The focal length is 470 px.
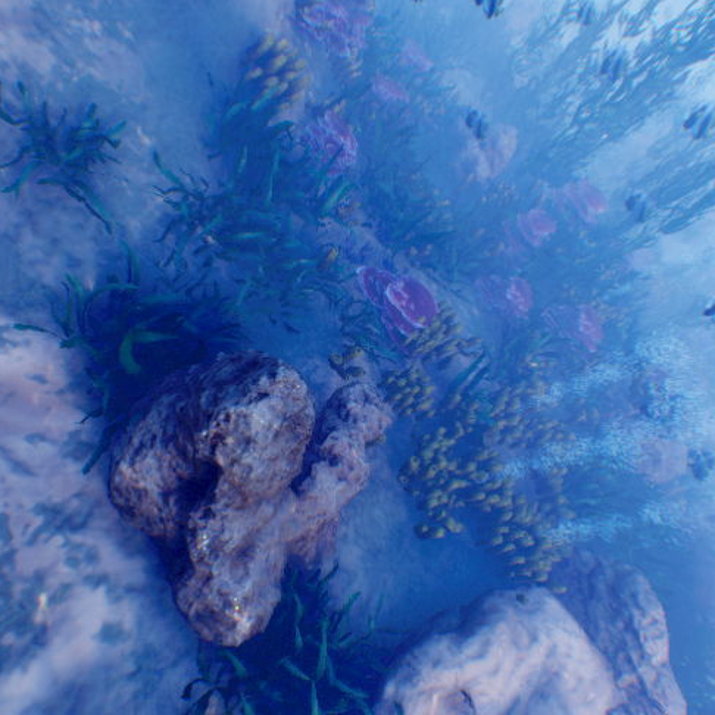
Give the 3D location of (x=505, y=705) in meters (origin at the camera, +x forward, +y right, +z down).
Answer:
(5.94, 1.88, 4.46)

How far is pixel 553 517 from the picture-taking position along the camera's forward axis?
905 cm

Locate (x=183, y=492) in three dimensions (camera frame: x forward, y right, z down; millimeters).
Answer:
(4459, -1695, 1312)

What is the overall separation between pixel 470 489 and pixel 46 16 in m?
8.74

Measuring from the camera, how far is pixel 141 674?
4.11 metres

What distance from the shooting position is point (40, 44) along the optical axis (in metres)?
5.74

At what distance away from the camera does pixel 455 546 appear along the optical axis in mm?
7512

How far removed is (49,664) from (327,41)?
33.8 ft

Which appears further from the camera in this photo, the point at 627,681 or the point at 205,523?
the point at 627,681

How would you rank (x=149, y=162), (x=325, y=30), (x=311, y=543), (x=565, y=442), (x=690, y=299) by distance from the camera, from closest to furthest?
(x=311, y=543), (x=149, y=162), (x=325, y=30), (x=565, y=442), (x=690, y=299)

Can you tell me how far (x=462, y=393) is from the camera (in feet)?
27.6

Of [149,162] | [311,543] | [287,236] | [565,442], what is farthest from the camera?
[565,442]

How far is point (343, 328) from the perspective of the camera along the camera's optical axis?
25.8ft

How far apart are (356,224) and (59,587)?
7493 mm

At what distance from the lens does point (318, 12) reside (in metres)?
8.85

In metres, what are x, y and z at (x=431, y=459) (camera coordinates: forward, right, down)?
(7.73, 1.21, 1.69)

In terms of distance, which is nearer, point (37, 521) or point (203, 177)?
point (37, 521)

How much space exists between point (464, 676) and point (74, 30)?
9.44 metres

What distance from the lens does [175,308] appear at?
635 centimetres

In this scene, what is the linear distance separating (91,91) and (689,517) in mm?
14506

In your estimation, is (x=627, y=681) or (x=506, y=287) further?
(x=506, y=287)

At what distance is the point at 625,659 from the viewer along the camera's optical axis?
735cm

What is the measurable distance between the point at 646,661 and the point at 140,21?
12.2 meters
